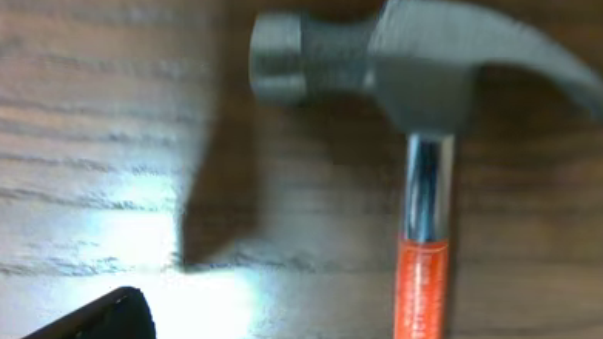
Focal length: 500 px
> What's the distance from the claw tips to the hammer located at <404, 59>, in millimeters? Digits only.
50
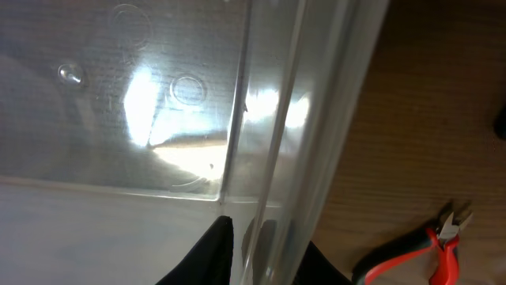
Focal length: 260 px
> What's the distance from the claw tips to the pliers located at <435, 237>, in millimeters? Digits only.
173
